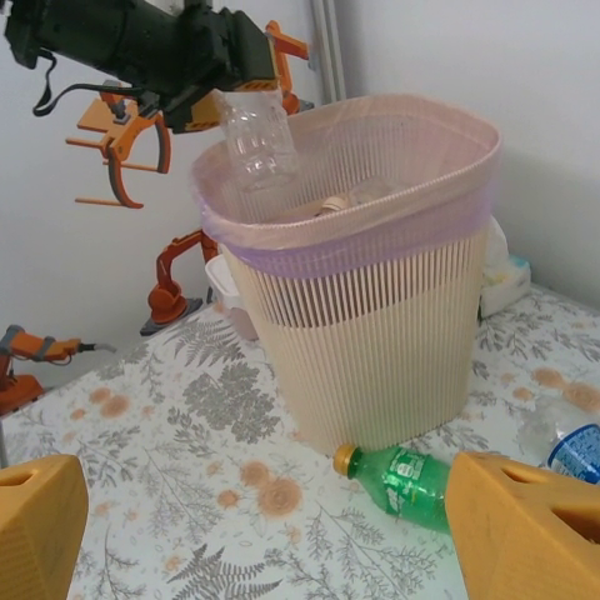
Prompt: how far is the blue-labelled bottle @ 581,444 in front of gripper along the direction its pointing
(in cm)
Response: 25 cm

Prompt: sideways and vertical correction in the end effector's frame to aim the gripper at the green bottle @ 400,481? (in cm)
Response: Right: 12 cm, down: 26 cm

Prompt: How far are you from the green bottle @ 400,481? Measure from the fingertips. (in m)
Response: 0.38 m

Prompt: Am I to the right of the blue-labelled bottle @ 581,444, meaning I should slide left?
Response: Nope

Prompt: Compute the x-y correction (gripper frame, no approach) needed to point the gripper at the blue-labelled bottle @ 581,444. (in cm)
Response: Right: 27 cm, down: 23 cm

